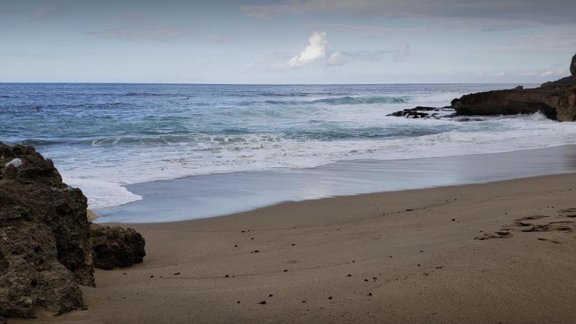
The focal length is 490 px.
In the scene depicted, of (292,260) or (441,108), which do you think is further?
(441,108)

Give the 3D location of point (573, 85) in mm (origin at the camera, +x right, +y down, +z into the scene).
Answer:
(13221, -3527, 22844)

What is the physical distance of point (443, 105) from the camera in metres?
46.9

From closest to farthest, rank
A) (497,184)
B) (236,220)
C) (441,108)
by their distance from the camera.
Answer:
(236,220)
(497,184)
(441,108)

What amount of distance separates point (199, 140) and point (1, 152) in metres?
15.1

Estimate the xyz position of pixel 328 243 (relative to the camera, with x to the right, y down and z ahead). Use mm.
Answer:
(435, 880, 5320)

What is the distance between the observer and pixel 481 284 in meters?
3.43

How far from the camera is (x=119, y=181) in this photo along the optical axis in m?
10.1

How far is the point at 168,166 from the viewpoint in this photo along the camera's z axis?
12.1 meters

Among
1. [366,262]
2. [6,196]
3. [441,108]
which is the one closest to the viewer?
[6,196]

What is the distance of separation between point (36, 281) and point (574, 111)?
979 inches

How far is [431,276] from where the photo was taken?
363 centimetres

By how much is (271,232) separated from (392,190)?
3.38 m

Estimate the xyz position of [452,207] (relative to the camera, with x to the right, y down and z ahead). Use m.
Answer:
(2.29, 0.63, 6.87)

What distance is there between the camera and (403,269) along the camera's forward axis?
384cm

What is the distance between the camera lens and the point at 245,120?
28.9 meters

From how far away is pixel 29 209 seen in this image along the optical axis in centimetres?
338

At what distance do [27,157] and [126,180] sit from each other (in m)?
6.76

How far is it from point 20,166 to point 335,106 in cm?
4172

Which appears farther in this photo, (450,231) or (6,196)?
(450,231)

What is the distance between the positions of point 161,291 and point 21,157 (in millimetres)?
1461

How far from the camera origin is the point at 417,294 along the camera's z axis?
334 cm

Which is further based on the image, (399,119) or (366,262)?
(399,119)
